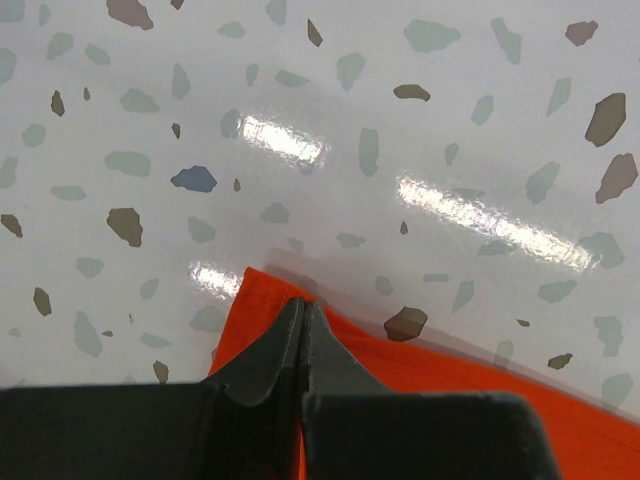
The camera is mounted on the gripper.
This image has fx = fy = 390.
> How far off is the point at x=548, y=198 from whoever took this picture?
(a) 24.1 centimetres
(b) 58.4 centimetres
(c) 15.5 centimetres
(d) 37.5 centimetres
(c)
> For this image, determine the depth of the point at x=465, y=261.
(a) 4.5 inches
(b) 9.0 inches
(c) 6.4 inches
(c)
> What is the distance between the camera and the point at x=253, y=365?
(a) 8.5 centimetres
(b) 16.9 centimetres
(a)
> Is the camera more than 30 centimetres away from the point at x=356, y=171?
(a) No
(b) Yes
(a)
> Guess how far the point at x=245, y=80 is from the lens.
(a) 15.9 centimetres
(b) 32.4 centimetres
(a)
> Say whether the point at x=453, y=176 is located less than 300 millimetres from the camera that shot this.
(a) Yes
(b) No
(a)
